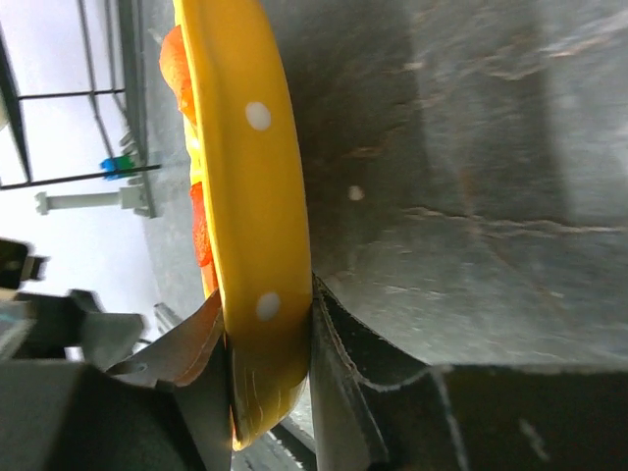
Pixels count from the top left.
The distance from the camera to the surface at column 17, row 334 is 8 in.
Ranking the surface at column 364, row 267 and the surface at column 472, row 125 by depth, the farther comes out as the surface at column 364, row 267.
In this image, the depth of the surface at column 380, row 319 is roughly 7 in.
From where the picture was taken, the surface at column 276, row 301 is about 4 in away.
The distance from the surface at column 276, row 301 to the surface at column 364, row 267 is 3 in.
For the surface at column 81, row 74 versus the surface at column 625, row 232, closer to the camera is the surface at column 625, row 232.
